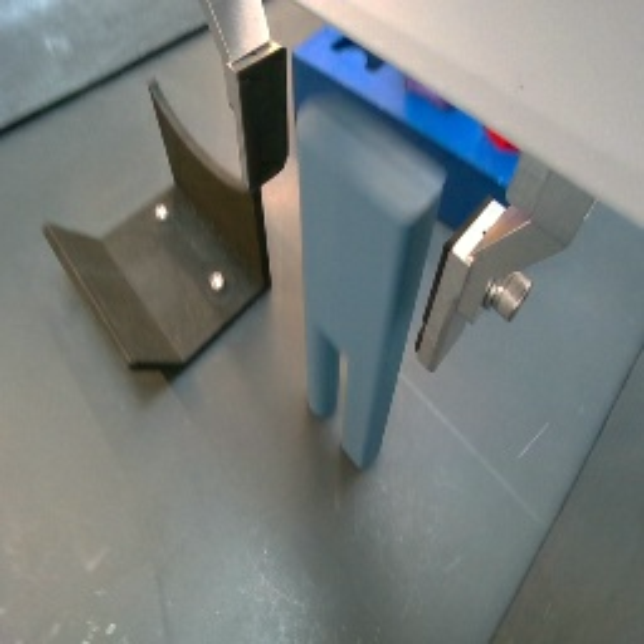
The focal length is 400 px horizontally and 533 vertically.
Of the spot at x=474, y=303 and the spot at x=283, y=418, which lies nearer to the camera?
The spot at x=474, y=303.
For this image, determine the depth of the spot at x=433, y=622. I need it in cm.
About 19.8 cm.
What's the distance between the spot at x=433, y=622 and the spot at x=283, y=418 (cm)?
About 11.7 cm.
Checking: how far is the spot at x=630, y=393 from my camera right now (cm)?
About 23.9 cm.
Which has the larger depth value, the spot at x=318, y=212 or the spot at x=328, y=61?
The spot at x=328, y=61.
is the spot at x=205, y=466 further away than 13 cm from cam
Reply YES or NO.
YES.
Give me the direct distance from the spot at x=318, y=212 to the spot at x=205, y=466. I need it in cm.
About 14.7 cm.
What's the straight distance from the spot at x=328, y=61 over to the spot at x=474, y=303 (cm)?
About 28.7 cm.
